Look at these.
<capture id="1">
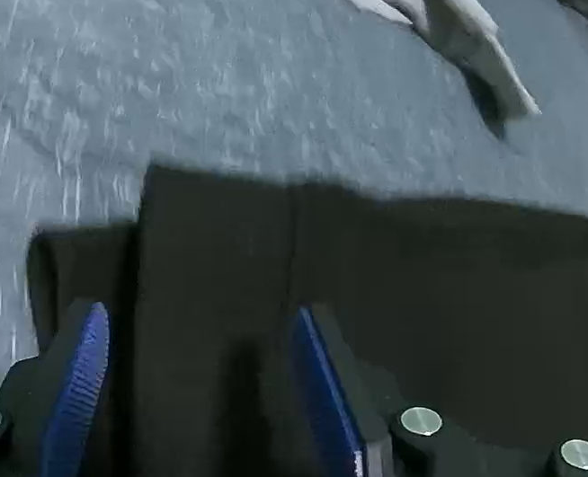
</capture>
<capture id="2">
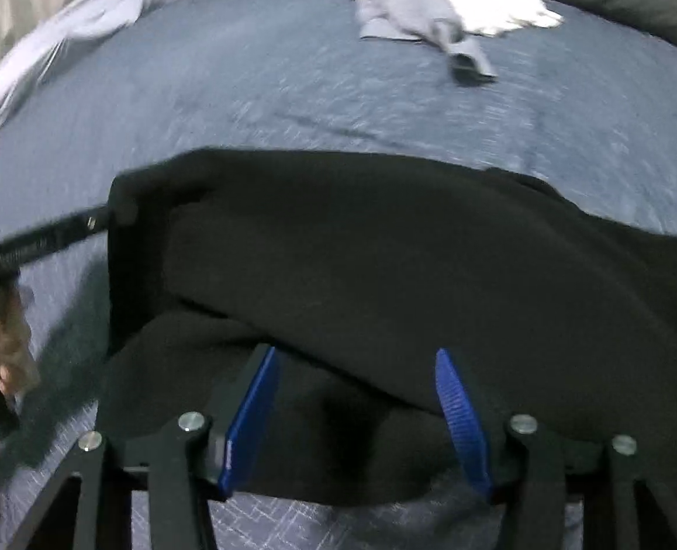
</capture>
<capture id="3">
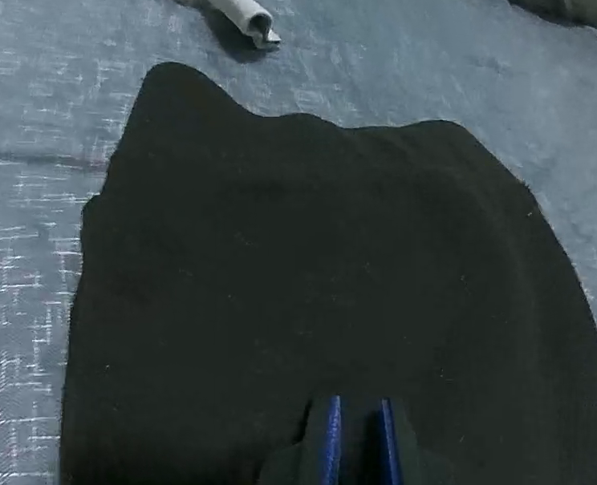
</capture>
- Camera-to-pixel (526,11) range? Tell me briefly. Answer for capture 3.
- Pixel (526,11) sits about 79.7 cm away.
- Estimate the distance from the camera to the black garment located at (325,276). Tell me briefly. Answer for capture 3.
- About 15.3 cm.
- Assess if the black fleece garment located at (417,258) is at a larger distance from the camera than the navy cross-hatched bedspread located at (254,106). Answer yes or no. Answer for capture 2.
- no
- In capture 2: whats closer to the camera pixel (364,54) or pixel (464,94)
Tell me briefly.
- Pixel (464,94), it seems.
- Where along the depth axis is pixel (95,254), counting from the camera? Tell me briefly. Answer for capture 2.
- The depth is 28.8 cm.
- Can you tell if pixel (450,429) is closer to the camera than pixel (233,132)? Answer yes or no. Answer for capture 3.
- yes
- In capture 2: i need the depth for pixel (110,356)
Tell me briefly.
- Around 23.5 cm.
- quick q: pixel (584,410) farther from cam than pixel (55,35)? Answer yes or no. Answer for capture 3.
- no
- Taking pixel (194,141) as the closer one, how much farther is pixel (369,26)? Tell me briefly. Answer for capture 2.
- Just about 7.9 cm.
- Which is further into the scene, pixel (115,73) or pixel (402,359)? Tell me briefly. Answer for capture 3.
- The farther one is pixel (115,73).
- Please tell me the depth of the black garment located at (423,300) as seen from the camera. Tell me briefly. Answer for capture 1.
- Maybe 24.8 cm.
